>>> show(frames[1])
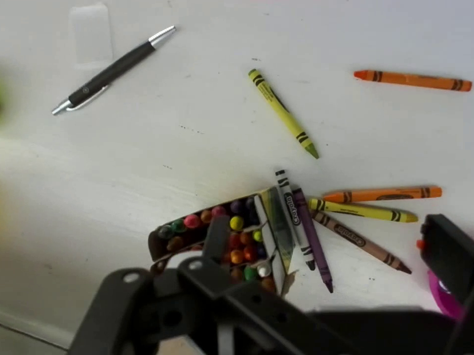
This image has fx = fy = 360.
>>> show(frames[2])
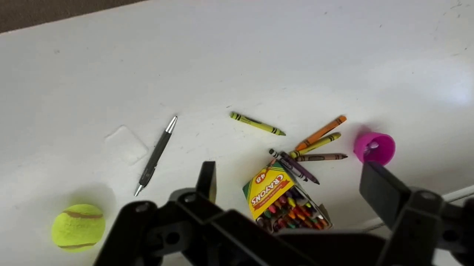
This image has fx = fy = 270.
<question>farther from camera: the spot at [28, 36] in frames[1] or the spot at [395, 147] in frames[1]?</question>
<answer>The spot at [28, 36] in frames[1].</answer>
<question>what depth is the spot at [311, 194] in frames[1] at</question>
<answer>11.9 inches.</answer>
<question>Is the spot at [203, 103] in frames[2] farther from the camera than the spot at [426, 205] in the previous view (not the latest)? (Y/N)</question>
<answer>Y.</answer>
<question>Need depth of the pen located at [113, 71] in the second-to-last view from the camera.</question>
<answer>12.9 inches.</answer>
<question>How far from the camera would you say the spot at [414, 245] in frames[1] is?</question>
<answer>11.3 inches.</answer>
